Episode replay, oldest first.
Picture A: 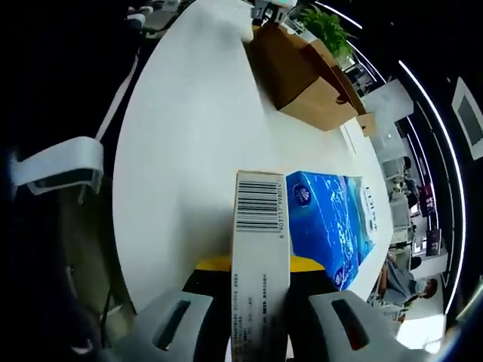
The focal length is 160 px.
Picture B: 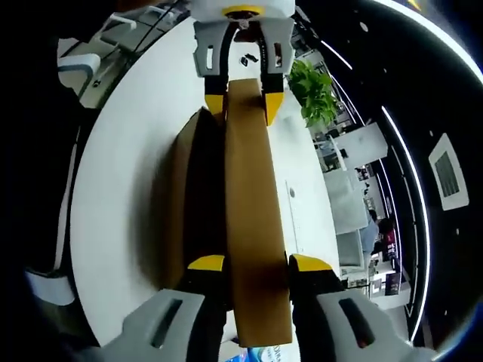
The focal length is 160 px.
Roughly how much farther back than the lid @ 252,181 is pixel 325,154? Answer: 3530 mm
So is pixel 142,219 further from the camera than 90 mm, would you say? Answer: yes
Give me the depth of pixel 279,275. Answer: 92 mm
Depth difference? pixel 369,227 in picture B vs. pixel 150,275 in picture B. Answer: 1071 mm
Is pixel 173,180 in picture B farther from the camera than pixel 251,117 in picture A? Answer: yes
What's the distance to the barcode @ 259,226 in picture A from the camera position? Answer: 74 mm
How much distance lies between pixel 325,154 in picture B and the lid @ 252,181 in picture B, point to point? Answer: 4038 mm
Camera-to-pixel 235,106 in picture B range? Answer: 164 mm
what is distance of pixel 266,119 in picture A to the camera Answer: 212 mm
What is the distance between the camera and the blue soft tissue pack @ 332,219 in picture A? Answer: 132 mm
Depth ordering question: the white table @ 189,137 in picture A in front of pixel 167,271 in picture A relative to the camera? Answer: no
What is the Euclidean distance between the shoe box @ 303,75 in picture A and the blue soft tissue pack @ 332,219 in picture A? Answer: 202 mm
